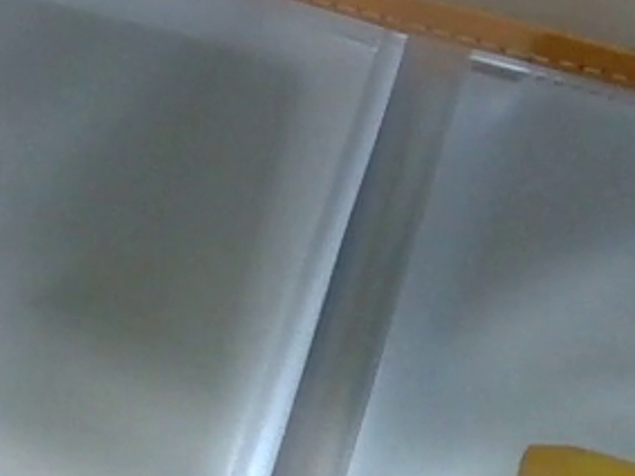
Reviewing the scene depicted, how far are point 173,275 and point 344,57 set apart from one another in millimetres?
35

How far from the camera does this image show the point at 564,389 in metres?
0.114

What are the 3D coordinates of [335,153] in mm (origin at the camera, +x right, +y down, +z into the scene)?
(2, -10, 108)

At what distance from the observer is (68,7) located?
4.04 inches

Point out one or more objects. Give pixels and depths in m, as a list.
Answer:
- open orange card holder (160, 284): 0.113 m

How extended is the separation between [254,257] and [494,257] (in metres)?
0.029

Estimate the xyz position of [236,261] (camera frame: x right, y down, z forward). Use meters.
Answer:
(-0.010, 0.003, 0.111)

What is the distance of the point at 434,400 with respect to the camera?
0.378 feet

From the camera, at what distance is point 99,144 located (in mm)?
107

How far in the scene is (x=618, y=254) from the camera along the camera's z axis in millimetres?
110

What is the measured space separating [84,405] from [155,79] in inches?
1.77

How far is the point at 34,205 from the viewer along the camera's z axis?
0.110 metres

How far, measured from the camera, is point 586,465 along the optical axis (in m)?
0.090

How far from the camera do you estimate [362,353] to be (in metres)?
0.114
